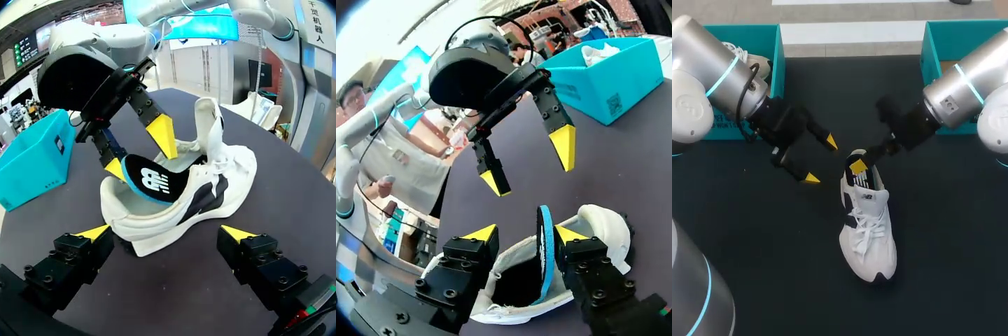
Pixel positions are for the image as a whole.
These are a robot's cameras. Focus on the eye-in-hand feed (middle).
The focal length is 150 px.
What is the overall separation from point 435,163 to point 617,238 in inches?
34.51

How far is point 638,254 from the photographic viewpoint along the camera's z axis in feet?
0.33

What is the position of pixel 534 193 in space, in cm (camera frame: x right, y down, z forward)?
(6.3, 5.3, 29.9)

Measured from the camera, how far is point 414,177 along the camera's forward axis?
0.70 meters

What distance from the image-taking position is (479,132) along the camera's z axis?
7.55 inches

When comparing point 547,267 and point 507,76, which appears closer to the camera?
point 547,267

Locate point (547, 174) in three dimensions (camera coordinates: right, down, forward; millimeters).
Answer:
(93, 14, 306)

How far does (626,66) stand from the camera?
0.560 ft

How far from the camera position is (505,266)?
12.9 cm

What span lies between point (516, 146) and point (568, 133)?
0.36 meters

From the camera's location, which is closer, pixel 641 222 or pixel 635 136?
pixel 641 222

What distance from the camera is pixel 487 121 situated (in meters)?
0.18

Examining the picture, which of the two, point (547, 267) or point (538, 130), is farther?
point (538, 130)

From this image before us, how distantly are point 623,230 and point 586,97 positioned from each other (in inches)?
11.54

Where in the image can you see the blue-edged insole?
(543, 254)

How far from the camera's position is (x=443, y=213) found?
1.814 feet

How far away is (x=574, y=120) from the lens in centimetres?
34.9

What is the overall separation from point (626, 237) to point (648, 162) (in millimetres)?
170
